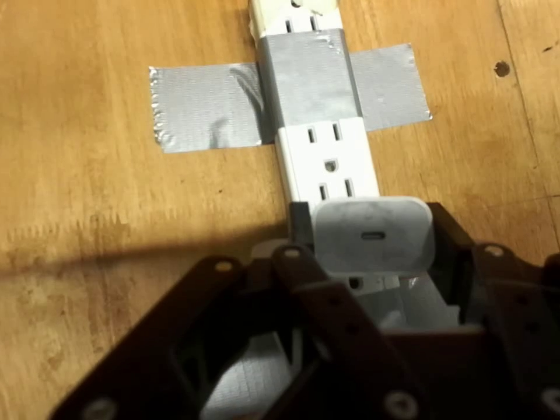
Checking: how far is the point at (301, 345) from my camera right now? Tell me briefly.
104 mm from the camera.
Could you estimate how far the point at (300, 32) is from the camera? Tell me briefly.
About 212 mm.
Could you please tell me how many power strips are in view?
One power strip.
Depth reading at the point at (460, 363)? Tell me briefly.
88 mm or so.
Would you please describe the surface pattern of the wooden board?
It has a visible wood grain with some darker scuffs and stains.
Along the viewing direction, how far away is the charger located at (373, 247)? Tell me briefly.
155 mm, roughly.
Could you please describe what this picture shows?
A dark robotic gripper holds a white charger with a slot in its face over a white power strip that is taped to a wooden surface with silver duct tape.
